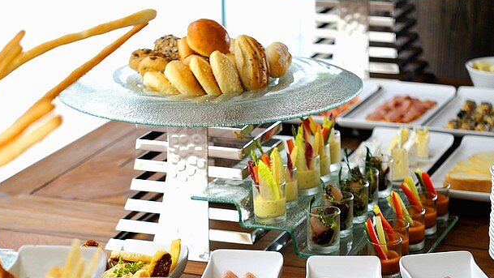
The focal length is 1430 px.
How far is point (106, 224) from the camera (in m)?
2.271
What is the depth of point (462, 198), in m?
2.307
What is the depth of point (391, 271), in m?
2.011
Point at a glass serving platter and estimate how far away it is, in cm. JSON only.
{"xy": [215, 110], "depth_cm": 198.1}
